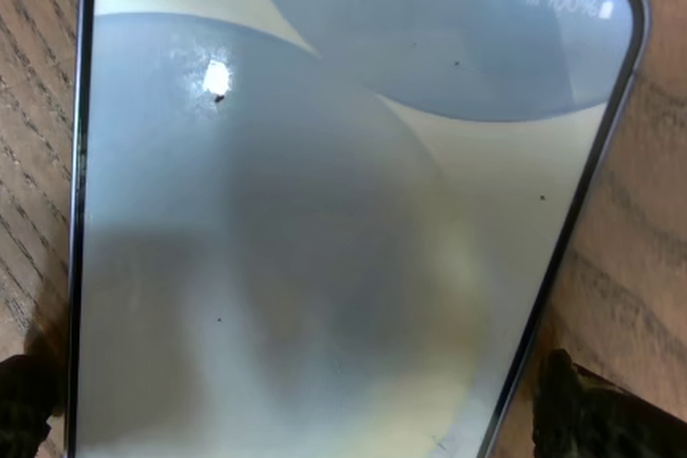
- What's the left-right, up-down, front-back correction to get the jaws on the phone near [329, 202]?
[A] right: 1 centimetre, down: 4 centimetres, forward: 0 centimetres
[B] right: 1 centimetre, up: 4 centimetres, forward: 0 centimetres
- [B] right: 1 centimetre, up: 4 centimetres, forward: 0 centimetres
